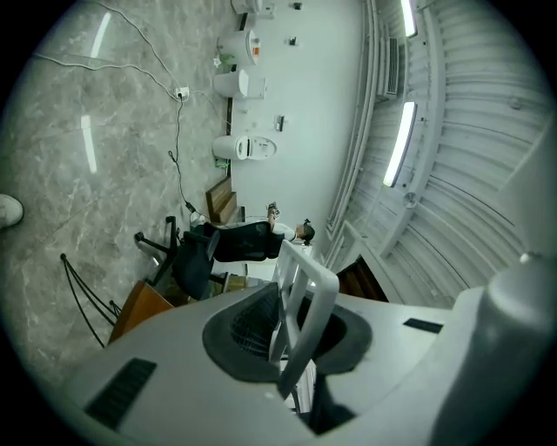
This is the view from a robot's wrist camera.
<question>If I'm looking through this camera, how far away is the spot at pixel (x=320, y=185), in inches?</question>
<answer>118.7in</answer>
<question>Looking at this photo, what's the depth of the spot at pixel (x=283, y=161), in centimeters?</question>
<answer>268.6cm</answer>
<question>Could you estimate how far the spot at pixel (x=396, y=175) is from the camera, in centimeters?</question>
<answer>144.2cm</answer>
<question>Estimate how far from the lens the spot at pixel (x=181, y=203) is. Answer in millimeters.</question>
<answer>1302mm</answer>
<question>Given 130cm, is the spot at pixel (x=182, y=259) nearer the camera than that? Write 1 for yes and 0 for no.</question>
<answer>1</answer>
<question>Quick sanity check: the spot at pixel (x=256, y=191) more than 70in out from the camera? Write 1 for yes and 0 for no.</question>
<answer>1</answer>
